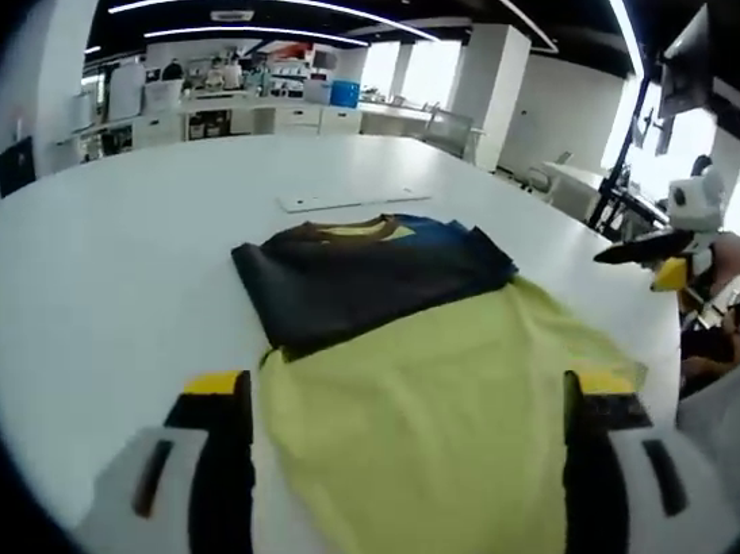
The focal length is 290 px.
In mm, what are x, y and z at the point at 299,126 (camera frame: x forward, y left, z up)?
(2049, 608, 1206)

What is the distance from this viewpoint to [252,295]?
0.842 ft

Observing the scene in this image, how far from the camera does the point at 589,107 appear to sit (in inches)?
116.16

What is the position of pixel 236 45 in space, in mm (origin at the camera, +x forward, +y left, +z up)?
(4033, 3085, 4740)

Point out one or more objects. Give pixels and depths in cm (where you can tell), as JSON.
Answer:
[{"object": "pale strip", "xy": [355, 200], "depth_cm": 47.6}, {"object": "white table", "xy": [99, 262]}, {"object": "garment", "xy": [424, 370], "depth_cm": 22.0}]

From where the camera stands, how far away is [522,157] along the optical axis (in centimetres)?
422.7

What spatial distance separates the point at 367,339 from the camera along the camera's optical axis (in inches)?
9.44

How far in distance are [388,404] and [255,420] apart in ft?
0.315

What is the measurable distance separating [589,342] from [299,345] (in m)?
0.313

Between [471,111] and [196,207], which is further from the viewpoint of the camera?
[471,111]

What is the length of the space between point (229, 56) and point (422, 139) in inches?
198.37

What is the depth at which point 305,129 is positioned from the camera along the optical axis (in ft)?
6.849

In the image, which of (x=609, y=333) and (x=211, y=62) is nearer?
(x=609, y=333)

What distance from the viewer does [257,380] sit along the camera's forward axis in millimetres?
194

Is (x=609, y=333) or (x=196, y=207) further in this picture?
(x=196, y=207)

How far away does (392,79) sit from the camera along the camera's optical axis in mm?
5245

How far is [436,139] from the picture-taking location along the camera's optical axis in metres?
2.689

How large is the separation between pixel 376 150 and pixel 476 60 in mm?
4144
